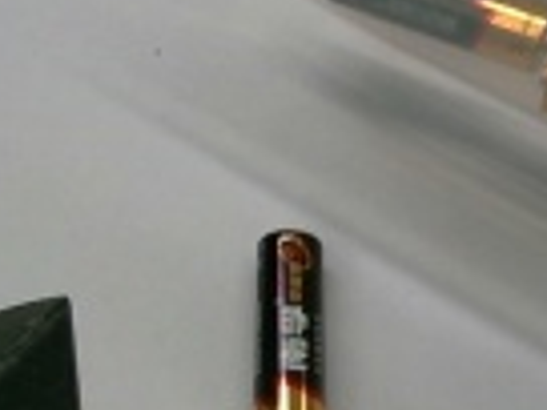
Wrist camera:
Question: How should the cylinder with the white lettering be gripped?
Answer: Gently, across its sides

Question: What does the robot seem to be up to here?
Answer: It seems to be moving in to pick up a small item.

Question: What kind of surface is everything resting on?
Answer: A plain, light grey surface

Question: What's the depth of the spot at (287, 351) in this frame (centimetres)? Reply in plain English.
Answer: Its depth is about 17.1 centimeters.

